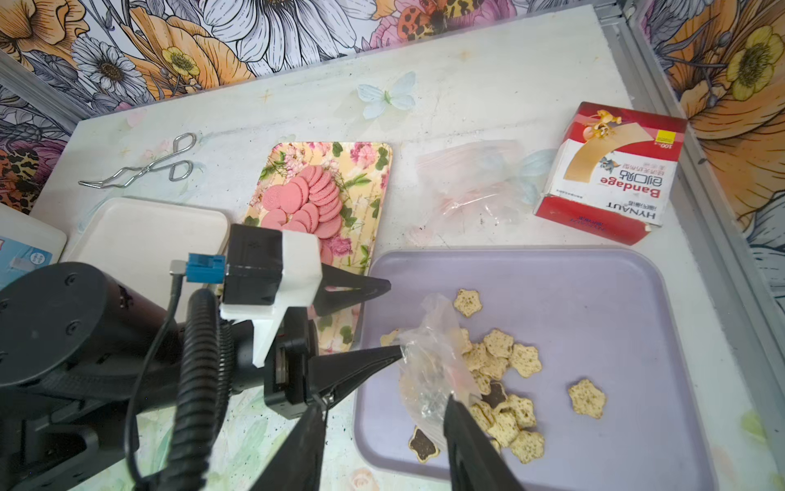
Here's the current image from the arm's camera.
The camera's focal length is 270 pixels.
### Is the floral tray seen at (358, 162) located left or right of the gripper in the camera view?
left

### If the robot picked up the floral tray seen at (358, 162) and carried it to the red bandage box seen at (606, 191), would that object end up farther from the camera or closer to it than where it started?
closer

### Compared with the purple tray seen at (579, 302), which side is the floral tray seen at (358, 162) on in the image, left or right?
left

